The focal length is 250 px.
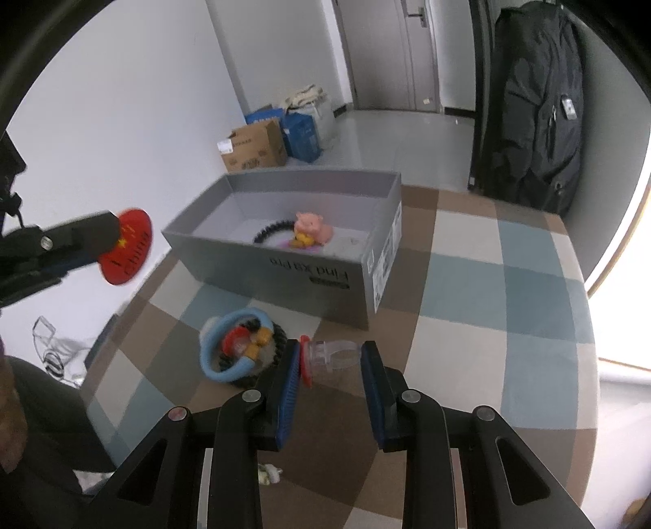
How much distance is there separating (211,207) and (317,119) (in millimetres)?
1309

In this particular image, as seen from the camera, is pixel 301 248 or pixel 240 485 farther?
pixel 301 248

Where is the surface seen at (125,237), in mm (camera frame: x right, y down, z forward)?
(-94, -21, 84)

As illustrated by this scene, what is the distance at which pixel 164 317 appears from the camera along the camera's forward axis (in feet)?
0.65

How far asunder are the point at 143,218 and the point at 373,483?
6.96 inches

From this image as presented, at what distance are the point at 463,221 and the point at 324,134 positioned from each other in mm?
1416

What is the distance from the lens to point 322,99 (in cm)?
117.2

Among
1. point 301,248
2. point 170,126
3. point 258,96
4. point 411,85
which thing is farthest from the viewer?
point 411,85

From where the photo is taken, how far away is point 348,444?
11.5 centimetres

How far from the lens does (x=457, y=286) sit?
0.17 meters

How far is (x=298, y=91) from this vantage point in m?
1.13

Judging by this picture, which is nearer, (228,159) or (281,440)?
(281,440)

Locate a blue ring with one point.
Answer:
(236, 346)

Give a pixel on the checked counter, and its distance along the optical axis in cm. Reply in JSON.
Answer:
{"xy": [468, 326], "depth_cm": 14.5}

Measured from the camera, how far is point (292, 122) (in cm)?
108.1

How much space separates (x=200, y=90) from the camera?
76.5 centimetres

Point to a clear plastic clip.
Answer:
[334,358]

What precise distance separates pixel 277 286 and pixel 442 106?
7.955 ft

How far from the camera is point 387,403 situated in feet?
0.24

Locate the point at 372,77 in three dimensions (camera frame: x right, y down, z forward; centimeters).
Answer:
(36.6, -189.3, 172.2)
